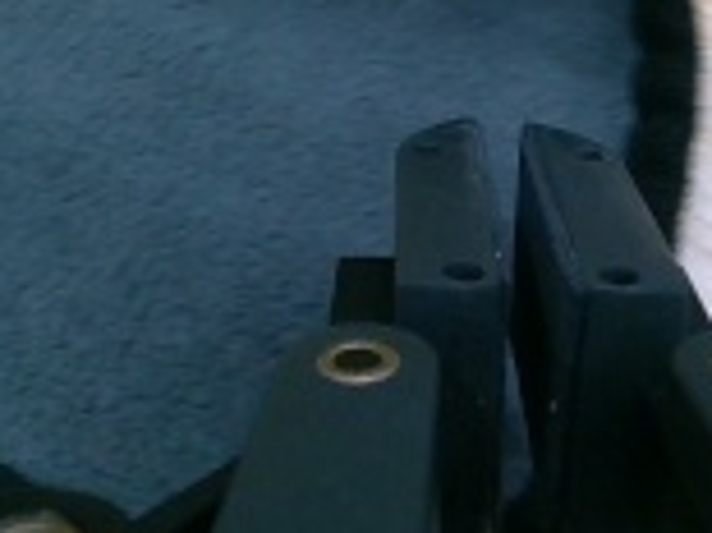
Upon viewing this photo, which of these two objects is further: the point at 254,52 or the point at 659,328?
the point at 254,52

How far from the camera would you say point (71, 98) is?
14.0cm

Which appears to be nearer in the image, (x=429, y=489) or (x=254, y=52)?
(x=429, y=489)

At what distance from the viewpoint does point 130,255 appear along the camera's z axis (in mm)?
131

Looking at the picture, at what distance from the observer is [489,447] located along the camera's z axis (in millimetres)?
77

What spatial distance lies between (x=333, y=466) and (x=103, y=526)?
1.4cm

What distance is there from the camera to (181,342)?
0.123 m

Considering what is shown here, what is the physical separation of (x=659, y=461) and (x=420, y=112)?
63mm

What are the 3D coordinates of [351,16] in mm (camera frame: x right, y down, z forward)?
(-1, -35, 136)

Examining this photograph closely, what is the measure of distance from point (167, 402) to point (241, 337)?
11 millimetres

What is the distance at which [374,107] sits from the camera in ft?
0.415

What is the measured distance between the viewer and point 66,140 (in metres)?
0.138

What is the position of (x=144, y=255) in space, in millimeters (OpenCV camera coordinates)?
(-27, -2, 131)

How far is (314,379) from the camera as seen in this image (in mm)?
69

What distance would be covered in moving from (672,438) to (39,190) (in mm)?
95

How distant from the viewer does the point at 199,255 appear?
0.401 feet

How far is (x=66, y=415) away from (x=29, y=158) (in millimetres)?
36

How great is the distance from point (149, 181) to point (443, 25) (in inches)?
1.75

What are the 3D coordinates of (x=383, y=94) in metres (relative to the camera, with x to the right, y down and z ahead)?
(0.004, -0.022, 0.127)

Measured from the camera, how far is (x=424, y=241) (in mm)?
81
